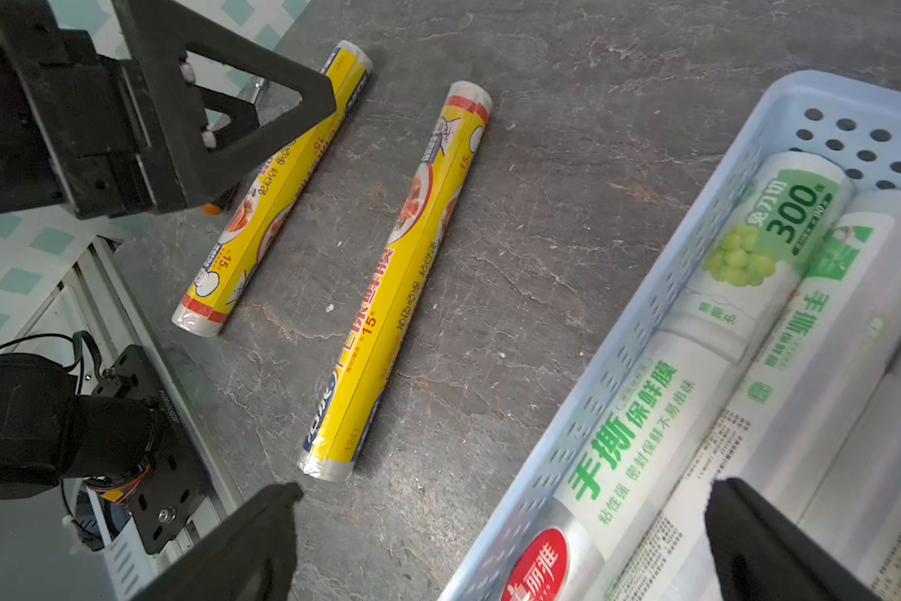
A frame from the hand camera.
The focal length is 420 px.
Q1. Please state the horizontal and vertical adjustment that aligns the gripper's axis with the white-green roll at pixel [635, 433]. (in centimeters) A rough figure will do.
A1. 7 cm right and 8 cm down

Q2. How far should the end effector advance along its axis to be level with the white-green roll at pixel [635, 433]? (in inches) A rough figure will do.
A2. 4 in

